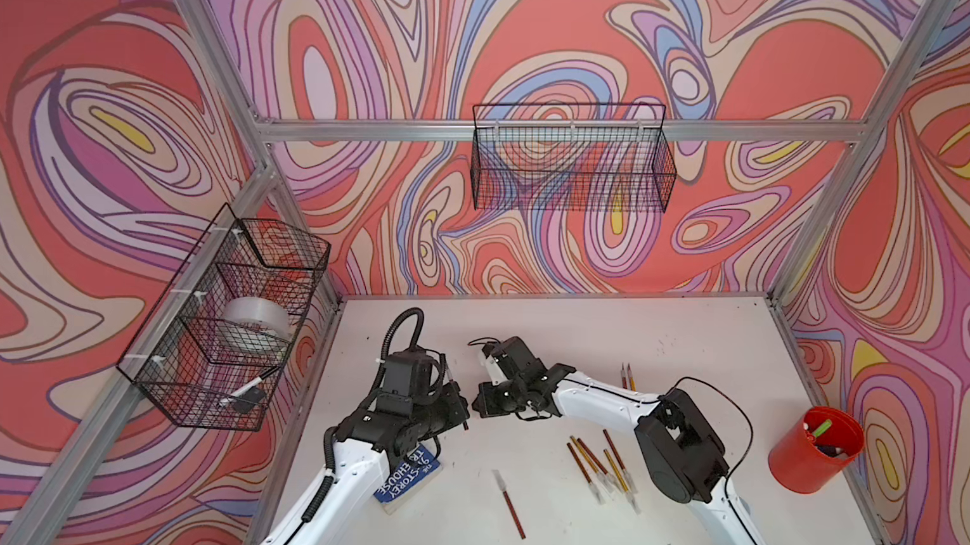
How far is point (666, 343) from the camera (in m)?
1.129
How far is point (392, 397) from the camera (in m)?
0.619
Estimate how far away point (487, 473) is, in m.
0.917
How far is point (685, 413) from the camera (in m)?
0.615
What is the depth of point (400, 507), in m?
0.875
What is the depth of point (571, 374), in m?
0.753
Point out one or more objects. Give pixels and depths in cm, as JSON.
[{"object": "yellow knife centre group", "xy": [572, 438], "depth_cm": 96.2}, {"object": "red knife", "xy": [632, 486], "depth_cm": 90.0}]
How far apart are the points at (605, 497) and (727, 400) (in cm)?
36.6
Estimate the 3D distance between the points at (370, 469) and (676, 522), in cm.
59.2
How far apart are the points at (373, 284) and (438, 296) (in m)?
0.173
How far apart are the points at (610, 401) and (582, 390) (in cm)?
5.5
